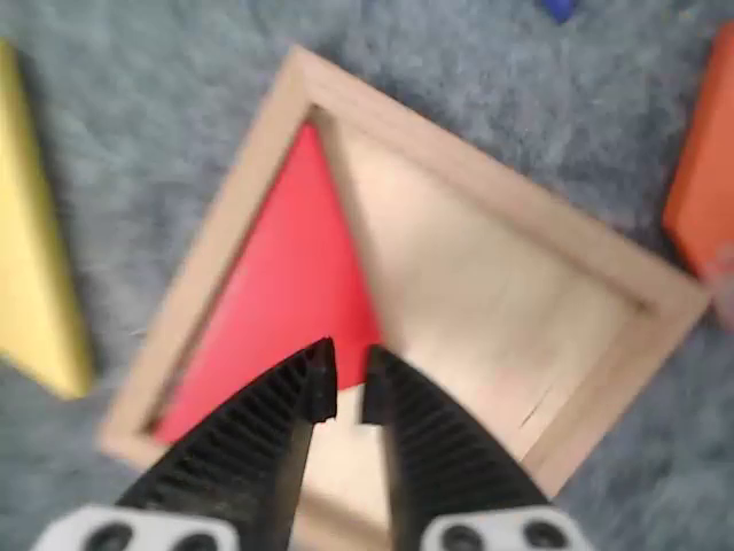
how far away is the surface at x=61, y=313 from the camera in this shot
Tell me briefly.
Looks like 140 mm.
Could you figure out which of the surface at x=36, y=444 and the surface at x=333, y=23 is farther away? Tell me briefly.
Probably the surface at x=36, y=444.
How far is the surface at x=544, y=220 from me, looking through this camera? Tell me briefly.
Maybe 132 mm.
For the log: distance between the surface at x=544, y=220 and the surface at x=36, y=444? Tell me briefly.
roughly 163 mm
